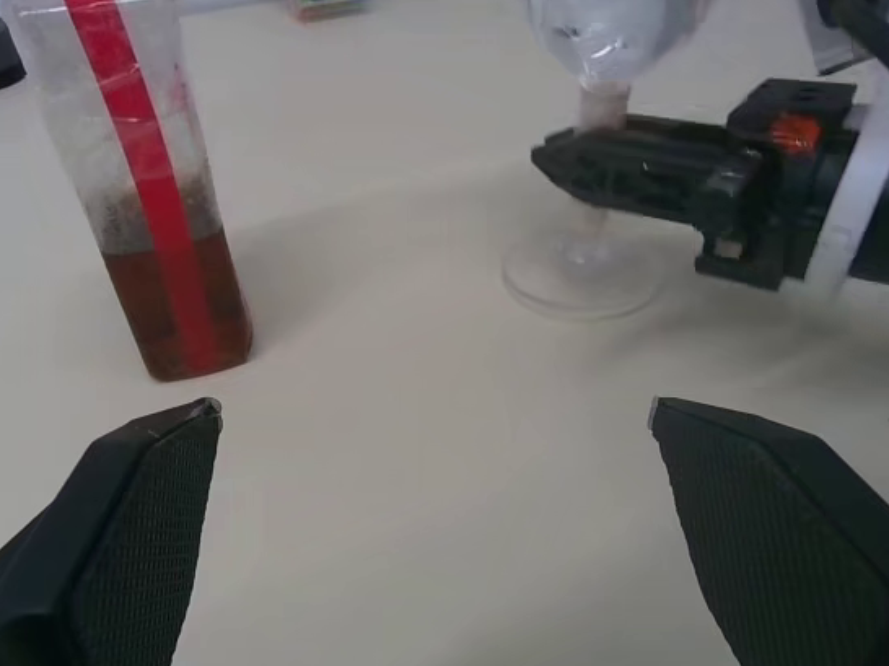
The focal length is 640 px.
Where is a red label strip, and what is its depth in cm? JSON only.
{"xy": [134, 140], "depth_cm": 19.4}
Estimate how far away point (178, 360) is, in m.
0.245
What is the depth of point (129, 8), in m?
0.173
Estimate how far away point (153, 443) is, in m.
0.078
